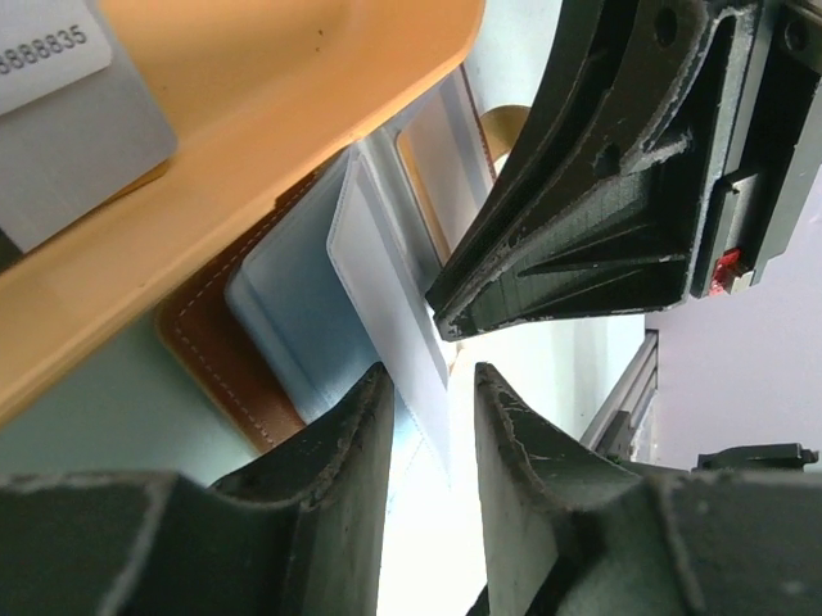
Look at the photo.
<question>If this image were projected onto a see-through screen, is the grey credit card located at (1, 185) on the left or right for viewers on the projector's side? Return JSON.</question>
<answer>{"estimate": "left"}</answer>
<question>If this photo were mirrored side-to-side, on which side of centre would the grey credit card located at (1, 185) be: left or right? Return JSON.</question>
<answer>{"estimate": "right"}</answer>
